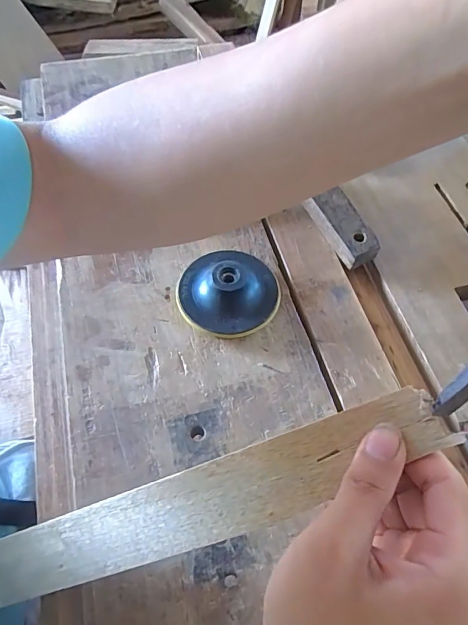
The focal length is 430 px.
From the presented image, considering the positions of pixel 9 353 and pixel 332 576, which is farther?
pixel 9 353

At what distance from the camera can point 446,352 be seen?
14.48 inches

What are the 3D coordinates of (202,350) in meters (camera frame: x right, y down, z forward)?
(-0.026, 0.032, 0.364)

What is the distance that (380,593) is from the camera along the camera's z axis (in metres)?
0.157

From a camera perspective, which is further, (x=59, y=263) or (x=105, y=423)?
(x=59, y=263)

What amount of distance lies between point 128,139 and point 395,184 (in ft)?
1.215

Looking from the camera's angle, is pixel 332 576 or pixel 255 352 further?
pixel 255 352

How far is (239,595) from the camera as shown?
27.4cm

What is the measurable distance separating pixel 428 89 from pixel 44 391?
13.63 inches

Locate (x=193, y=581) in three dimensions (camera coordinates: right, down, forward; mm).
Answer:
(-26, 175, 278)

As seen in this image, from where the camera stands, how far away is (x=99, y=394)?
343 mm

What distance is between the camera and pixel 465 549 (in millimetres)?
157

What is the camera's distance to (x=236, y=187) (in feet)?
0.621

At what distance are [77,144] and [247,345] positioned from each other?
20.9 cm

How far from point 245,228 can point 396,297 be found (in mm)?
160

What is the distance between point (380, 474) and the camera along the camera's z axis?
0.179m

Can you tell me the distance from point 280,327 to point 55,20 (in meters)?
2.375

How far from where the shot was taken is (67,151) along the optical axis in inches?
8.48

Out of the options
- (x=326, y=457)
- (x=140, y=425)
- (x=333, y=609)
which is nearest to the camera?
(x=333, y=609)

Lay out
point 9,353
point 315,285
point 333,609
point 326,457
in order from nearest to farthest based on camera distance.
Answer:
point 333,609
point 326,457
point 315,285
point 9,353

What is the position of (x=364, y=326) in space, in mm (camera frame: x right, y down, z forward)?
(116, 12, 377)

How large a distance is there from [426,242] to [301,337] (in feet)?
0.588

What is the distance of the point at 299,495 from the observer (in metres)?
0.208
